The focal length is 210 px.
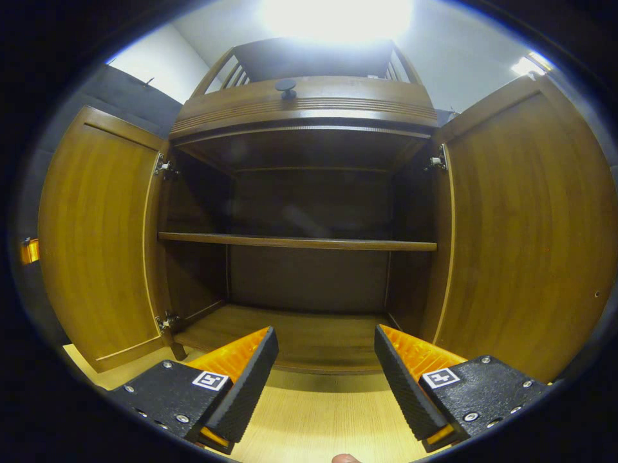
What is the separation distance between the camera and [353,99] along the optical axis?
23.8 centimetres

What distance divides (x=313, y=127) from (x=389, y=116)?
0.347 feet

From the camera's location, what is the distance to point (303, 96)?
252 millimetres

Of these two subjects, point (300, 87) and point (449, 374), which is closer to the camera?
point (449, 374)

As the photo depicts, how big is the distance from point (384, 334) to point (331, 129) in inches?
10.74

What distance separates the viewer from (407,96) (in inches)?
8.75

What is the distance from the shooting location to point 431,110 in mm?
215

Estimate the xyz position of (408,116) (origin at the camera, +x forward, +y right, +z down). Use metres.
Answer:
(0.220, 0.133, -0.184)

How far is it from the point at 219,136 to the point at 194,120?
0.093 m

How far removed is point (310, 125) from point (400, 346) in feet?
0.965

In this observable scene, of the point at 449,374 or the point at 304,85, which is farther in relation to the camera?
the point at 304,85

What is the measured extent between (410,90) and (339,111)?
132 mm

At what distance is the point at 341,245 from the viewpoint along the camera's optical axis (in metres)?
0.240

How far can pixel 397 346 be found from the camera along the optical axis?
0.107 metres

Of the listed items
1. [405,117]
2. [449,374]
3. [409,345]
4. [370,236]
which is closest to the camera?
[449,374]

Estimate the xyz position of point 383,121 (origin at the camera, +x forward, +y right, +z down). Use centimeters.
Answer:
(22.8, 9.6, -16.9)

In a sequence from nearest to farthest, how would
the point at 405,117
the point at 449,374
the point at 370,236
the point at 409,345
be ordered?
the point at 449,374 → the point at 409,345 → the point at 405,117 → the point at 370,236

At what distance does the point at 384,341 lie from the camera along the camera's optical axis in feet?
0.393

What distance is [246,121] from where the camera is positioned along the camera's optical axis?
0.265 metres

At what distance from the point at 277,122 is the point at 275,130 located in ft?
0.050

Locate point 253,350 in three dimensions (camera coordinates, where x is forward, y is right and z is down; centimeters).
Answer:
(11.7, -4.0, 9.2)

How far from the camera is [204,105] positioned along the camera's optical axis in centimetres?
28.4
